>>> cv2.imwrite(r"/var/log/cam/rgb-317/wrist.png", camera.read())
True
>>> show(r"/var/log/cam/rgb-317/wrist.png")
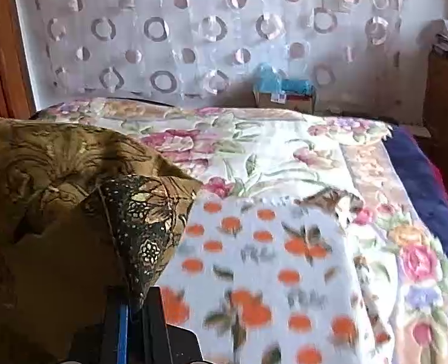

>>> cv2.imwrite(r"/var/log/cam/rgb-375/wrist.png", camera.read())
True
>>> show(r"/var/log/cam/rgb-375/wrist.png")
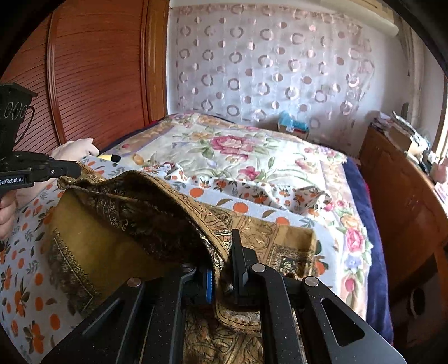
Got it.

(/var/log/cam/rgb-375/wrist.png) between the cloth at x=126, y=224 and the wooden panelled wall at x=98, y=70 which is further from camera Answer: wooden panelled wall
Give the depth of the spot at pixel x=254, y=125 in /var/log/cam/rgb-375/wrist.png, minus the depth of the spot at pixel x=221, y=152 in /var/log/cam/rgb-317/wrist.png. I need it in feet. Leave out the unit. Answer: 2.4
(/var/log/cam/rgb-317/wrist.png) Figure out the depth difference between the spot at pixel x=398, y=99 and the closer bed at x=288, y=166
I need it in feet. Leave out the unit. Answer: 3.0
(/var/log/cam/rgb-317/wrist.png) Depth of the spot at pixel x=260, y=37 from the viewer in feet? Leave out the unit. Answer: 6.3
